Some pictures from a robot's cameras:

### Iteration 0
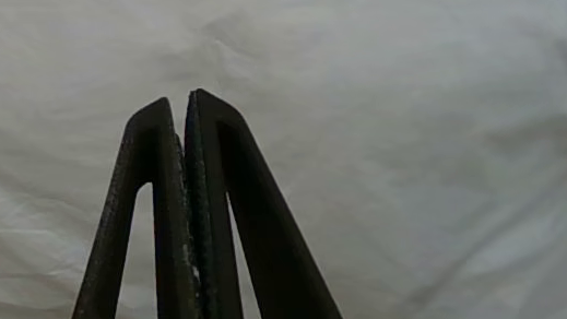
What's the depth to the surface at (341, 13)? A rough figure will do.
54 centimeters.


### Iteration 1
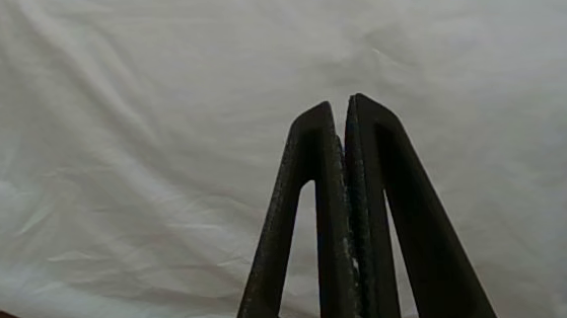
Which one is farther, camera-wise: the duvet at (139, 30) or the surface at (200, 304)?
The surface at (200, 304).


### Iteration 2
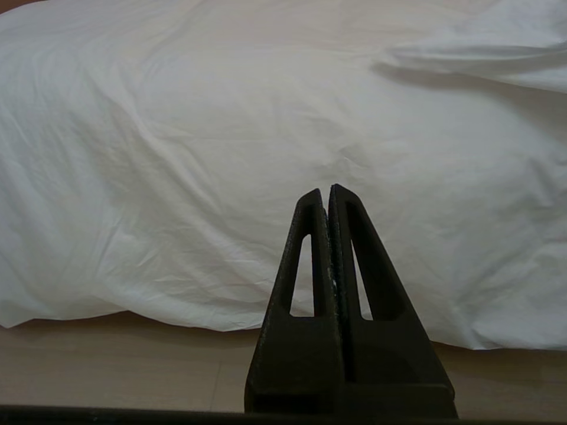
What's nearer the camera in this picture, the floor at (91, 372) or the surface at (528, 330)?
The surface at (528, 330).

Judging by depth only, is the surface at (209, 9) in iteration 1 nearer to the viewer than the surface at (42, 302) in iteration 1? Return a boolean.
True

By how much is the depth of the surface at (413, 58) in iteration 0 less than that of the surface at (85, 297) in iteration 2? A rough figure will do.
10 centimeters.

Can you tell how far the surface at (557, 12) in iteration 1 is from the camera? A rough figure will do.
51 centimeters.

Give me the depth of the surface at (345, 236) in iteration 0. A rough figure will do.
58 centimeters.

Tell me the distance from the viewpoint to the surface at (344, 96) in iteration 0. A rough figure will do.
54 centimeters.

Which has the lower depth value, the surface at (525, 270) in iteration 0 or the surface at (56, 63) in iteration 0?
The surface at (56, 63) in iteration 0.

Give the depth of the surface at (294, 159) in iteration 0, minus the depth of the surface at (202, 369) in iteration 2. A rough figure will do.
-23 centimeters.

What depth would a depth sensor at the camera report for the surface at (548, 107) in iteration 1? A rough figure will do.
52 centimeters.

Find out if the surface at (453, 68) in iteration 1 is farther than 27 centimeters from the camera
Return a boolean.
True

